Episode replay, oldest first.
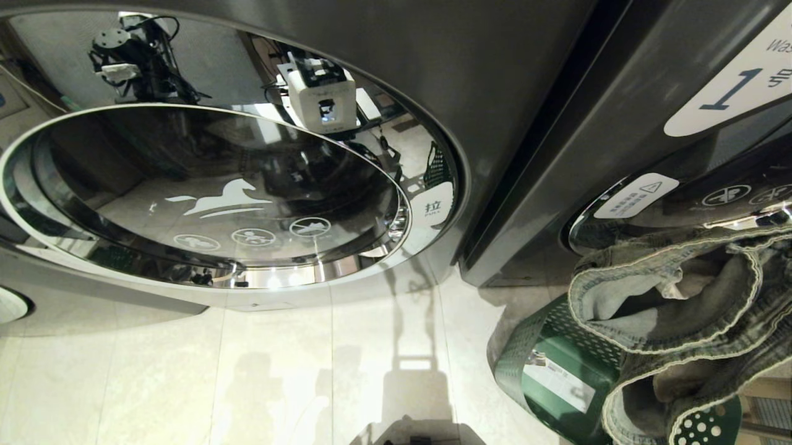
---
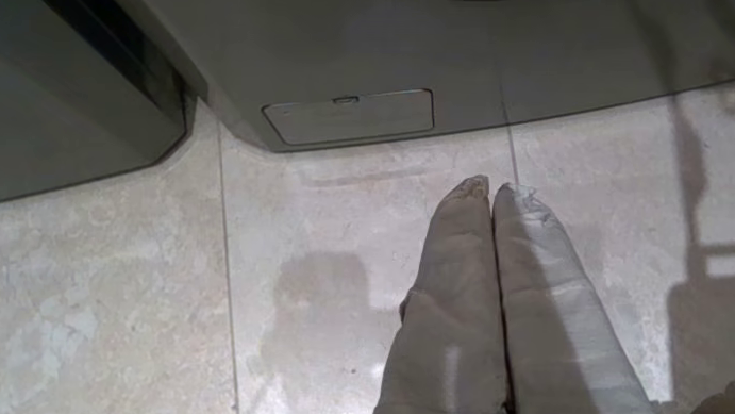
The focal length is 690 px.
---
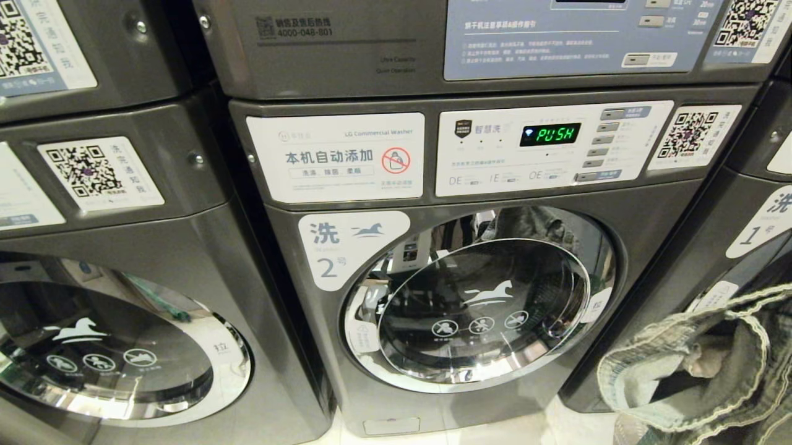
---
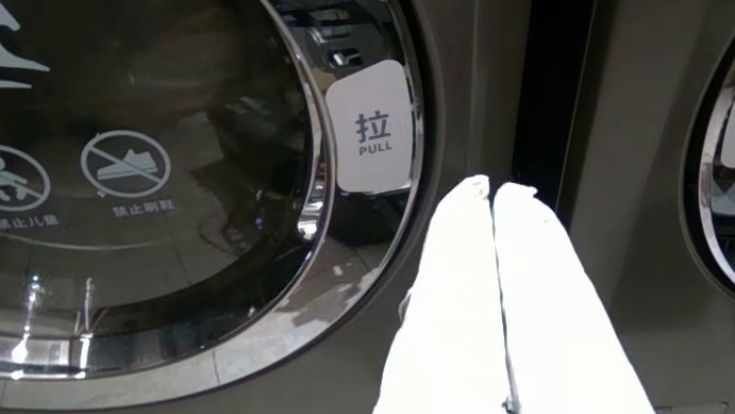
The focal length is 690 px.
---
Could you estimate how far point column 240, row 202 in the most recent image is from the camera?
19.6 inches
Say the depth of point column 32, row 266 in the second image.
32.3 inches
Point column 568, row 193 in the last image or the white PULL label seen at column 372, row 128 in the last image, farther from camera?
Point column 568, row 193 in the last image
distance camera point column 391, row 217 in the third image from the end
31.0 inches
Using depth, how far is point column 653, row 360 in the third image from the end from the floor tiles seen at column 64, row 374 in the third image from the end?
25.5 inches
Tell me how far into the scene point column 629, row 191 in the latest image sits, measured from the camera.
20.2 inches
